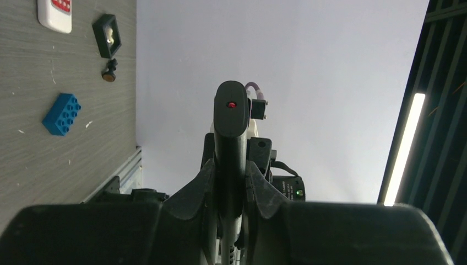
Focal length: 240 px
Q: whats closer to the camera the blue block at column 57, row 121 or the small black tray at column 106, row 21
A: The blue block is nearer the lens.
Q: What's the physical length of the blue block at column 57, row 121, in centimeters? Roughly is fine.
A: 7 centimeters or so.
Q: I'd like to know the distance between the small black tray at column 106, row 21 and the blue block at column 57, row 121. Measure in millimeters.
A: Roughly 246 millimeters in a straight line.
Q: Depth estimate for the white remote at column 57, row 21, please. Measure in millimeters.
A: The white remote at column 57, row 21 sits about 345 millimeters away.
